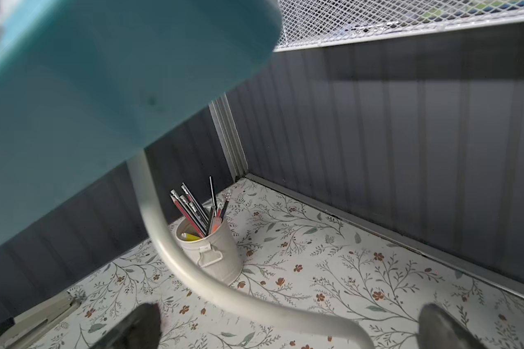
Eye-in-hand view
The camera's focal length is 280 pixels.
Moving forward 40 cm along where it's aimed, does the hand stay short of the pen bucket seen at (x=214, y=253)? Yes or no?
No.

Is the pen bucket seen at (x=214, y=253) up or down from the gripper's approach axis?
Down.

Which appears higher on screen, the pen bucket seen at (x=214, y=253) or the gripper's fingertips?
The pen bucket seen at (x=214, y=253).

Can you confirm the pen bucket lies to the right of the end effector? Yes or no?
No.

